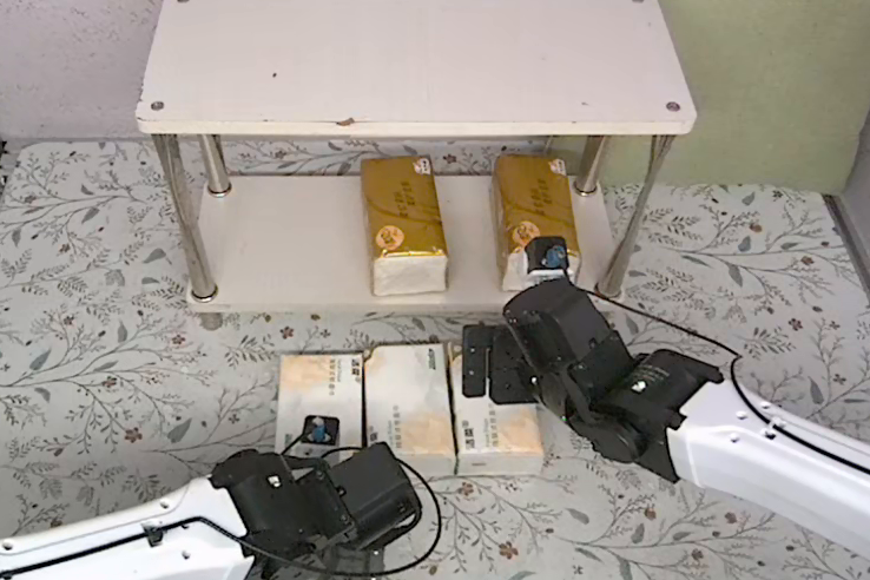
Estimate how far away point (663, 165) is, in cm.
83.6
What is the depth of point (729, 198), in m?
1.186
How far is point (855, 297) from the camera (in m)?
1.085
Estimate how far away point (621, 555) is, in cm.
87.4
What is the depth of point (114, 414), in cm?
97.8
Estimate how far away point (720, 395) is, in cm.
58.7
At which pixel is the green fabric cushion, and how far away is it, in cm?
(788, 21), 99.9 cm
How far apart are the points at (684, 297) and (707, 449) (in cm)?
54.3
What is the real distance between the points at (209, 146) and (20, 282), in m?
0.300
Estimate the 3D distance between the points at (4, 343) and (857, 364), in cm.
99.8
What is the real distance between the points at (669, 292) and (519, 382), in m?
0.394
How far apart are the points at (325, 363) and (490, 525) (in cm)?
23.8
